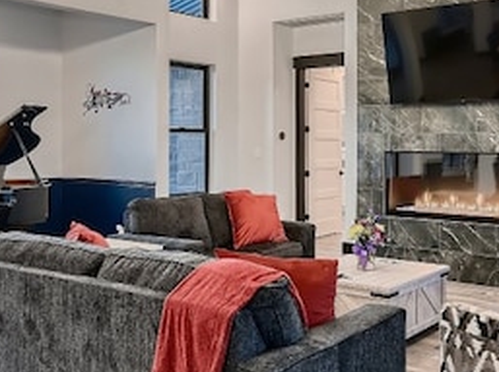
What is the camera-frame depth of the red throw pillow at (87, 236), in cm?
373.6
